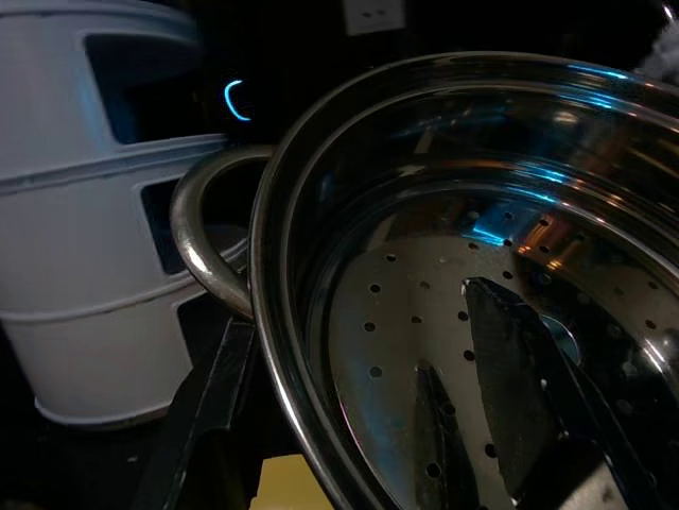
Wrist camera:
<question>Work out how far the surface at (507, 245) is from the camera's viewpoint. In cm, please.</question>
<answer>18 centimetres</answer>
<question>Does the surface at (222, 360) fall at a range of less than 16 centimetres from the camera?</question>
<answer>yes</answer>
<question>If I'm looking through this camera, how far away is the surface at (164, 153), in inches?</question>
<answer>14 inches</answer>
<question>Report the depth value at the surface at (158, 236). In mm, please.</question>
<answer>349 millimetres</answer>
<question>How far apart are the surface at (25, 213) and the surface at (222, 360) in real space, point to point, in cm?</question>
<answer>33 centimetres</answer>
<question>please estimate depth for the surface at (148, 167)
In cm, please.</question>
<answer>34 centimetres</answer>
